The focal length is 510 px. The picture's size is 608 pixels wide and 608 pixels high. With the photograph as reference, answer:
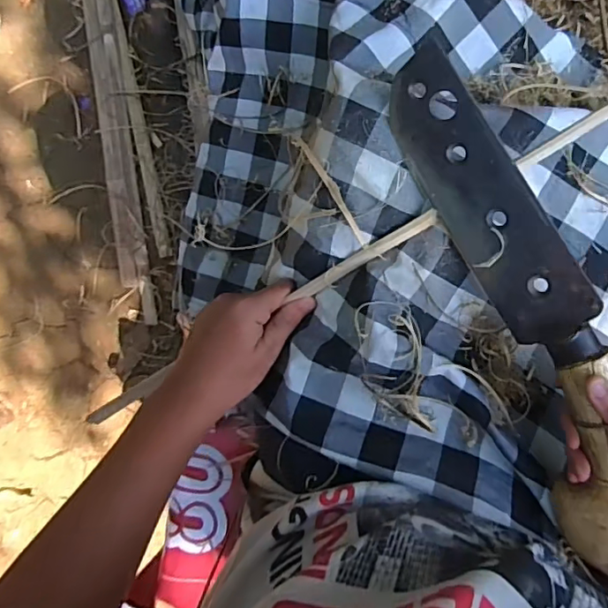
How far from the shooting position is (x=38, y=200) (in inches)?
47.36

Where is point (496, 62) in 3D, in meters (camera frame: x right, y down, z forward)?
(0.166, -0.209, 0.388)

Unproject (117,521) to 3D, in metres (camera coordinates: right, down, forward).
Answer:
(-0.111, 0.131, 0.390)

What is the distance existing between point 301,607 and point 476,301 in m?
0.22

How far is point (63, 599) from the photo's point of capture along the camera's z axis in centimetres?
37.5

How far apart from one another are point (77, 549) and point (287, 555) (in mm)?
129

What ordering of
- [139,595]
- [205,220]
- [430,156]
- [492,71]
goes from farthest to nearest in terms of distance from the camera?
[139,595]
[205,220]
[492,71]
[430,156]

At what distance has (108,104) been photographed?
108.3 centimetres

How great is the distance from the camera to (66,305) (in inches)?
48.87

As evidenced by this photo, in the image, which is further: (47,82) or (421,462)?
(47,82)

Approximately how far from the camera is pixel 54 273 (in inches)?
48.43

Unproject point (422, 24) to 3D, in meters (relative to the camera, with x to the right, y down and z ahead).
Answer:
(0.096, -0.230, 0.373)

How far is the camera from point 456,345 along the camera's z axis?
1.323 ft

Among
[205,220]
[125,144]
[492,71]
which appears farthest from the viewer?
[125,144]

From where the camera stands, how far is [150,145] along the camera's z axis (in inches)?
42.83

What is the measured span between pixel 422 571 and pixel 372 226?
0.22m

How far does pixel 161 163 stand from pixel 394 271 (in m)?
0.83

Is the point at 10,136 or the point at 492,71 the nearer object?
the point at 492,71

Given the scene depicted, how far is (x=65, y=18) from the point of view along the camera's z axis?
1.06m

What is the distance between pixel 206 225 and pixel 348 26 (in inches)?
11.24

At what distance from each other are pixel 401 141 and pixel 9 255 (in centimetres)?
115.1

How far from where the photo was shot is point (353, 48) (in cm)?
37.8

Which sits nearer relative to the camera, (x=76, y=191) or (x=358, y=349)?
(x=358, y=349)
